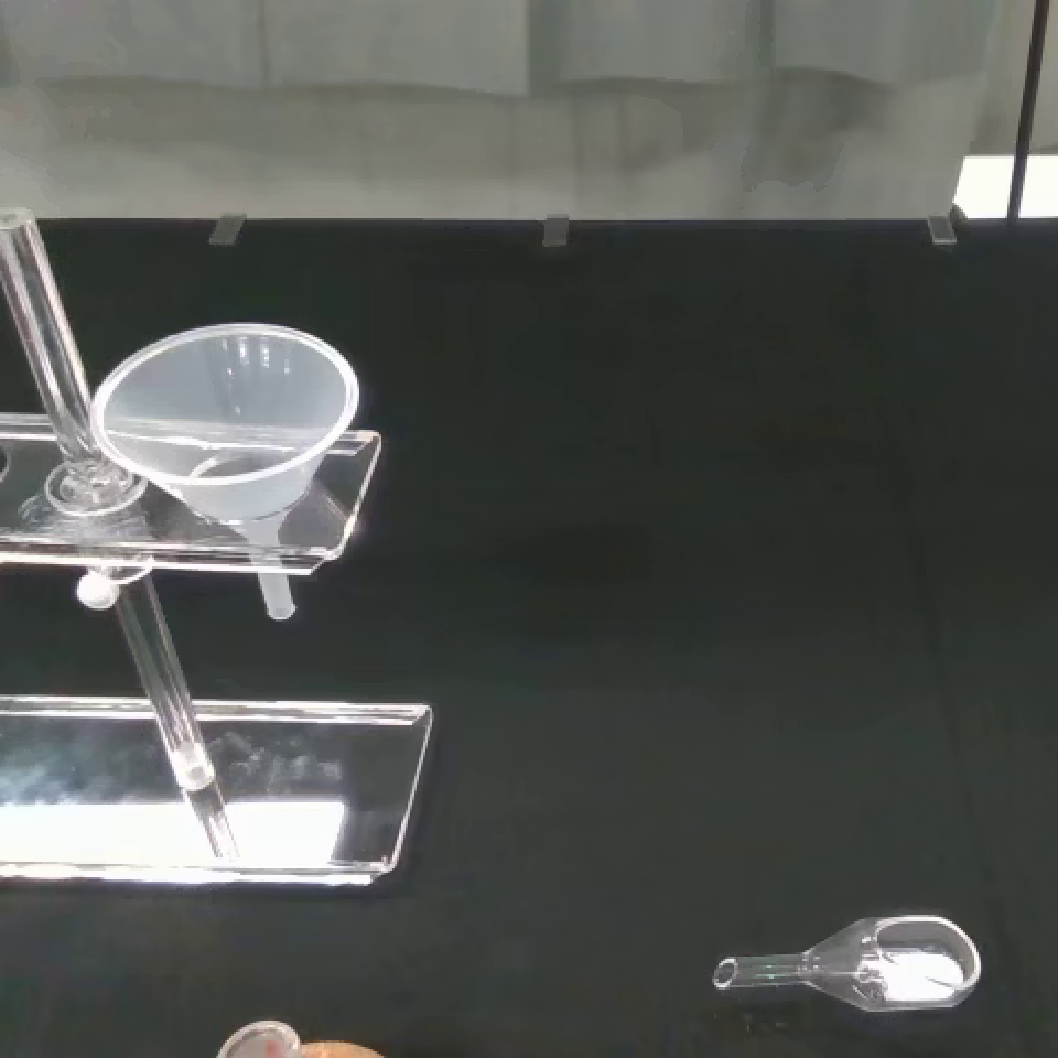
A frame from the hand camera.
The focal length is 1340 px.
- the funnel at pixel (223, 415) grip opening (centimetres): 8.0
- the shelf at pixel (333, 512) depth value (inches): 19.6
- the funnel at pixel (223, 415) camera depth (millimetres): 512
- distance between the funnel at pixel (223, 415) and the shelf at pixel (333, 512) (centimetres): 6.0
